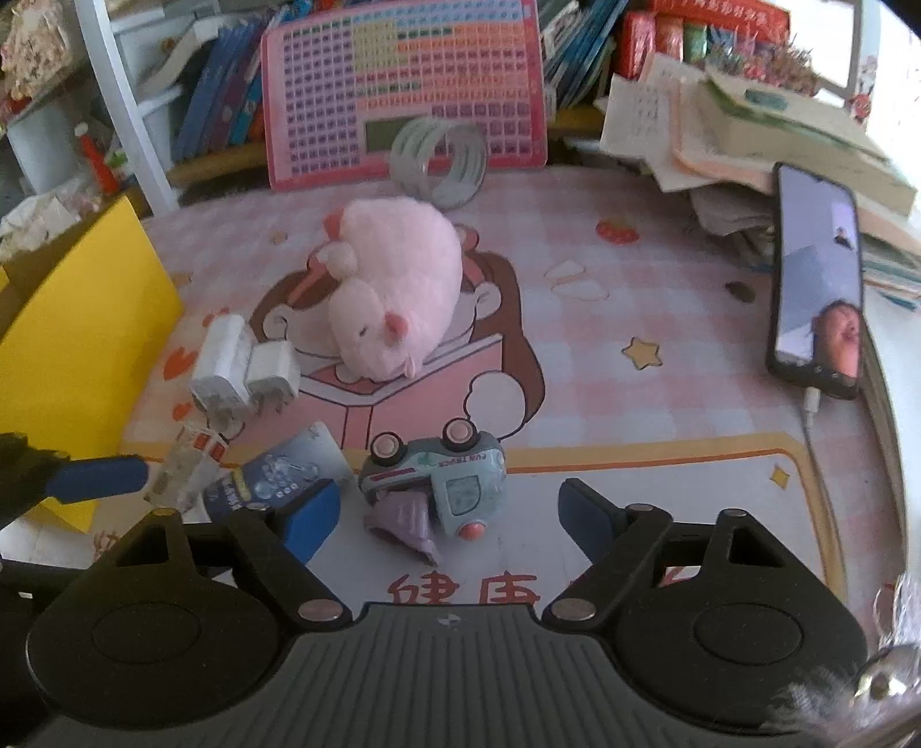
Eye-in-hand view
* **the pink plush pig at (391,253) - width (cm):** 6.9
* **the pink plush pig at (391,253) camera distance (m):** 0.216
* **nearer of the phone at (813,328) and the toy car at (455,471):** toy car
